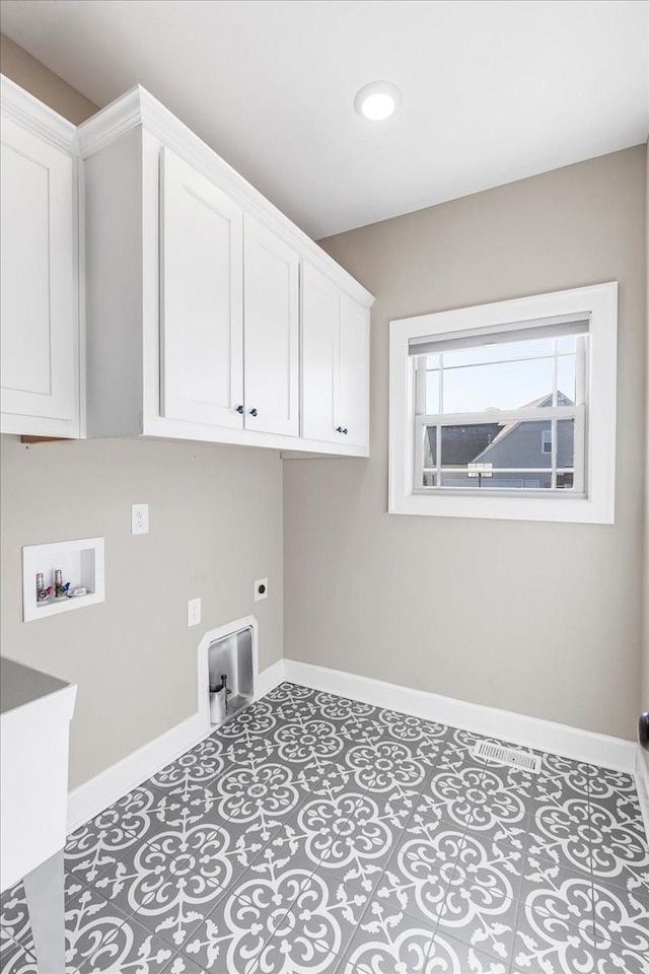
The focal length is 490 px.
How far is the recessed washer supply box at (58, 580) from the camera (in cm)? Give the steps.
Endpoints: (102, 537), (24, 622)
Physical span ≈ 38.9 cm
Apparent span = √((102 - 24)² + (622 - 537)²) = 115 px
Depth = focal length × physical span / apparent span = 490 × 38.9 / 115 = 165.7 cm
